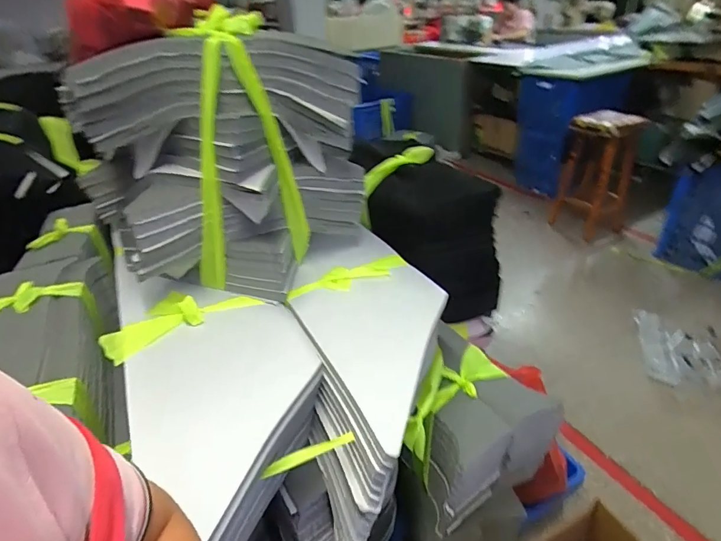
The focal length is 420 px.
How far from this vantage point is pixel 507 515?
2.617 ft

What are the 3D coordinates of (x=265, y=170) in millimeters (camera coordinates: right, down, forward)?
(-151, -160, 662)

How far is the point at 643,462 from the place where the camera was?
1284 millimetres

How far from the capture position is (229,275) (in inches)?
29.40

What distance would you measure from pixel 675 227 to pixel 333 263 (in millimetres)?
1832

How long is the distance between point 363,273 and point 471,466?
1.229 feet

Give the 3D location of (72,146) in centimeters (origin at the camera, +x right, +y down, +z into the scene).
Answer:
(-77.0, -33.1, 111.4)

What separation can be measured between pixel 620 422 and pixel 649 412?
93 mm

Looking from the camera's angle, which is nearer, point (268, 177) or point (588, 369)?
point (268, 177)

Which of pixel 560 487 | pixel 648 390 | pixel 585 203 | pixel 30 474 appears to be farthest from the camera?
pixel 585 203

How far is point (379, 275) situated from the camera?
777 millimetres

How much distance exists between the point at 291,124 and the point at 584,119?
1829 millimetres

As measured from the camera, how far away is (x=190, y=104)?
61.9 centimetres

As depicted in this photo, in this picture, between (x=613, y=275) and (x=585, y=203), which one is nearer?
(x=613, y=275)

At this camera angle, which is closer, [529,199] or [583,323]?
[583,323]

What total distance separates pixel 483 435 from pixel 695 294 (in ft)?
5.357

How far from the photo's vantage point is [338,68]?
652 millimetres

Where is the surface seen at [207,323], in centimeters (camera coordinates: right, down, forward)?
(-25.1, 8.6, 68.5)

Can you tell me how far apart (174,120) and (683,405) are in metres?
1.615

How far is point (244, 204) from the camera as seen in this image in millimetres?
654

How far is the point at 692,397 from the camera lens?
1.314 metres

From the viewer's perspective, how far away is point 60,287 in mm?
751

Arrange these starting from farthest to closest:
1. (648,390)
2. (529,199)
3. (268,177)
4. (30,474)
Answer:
(529,199) → (648,390) → (268,177) → (30,474)
